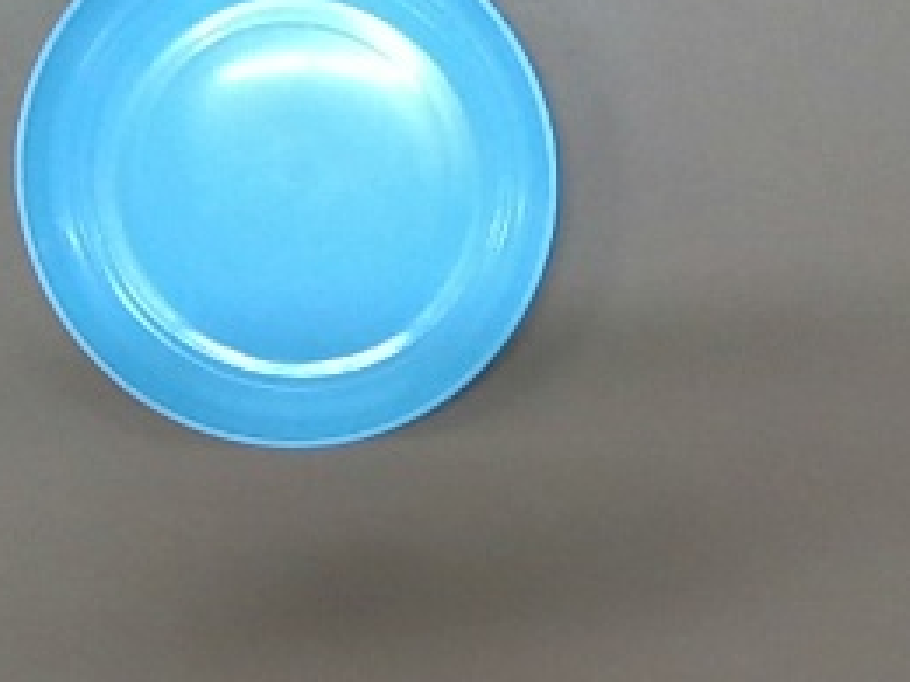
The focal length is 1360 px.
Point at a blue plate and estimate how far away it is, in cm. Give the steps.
Position in the image: (288, 145)
Edge pixels: (19, 176), (554, 176)
Span in the image = 554 - 19 = 535 px
Physical span ≈ 19.6 cm
Distance = focal length * physical span / span in the image = 1360 * 19.6 / 535 = 49.8 cm
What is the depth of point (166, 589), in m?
0.554
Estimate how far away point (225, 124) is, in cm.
51.1
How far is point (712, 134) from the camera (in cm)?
52.1
